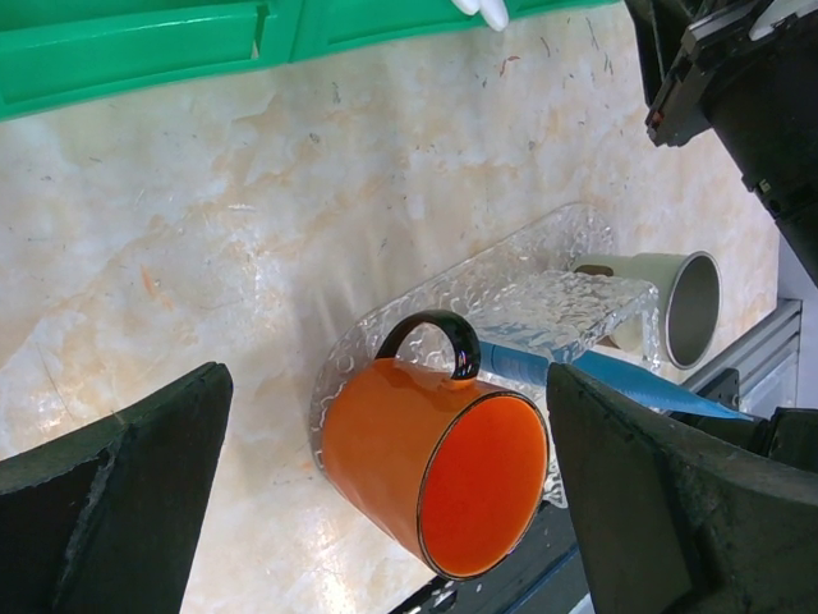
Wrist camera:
the green plastic compartmented bin at [108, 37] left or right of hand: Left
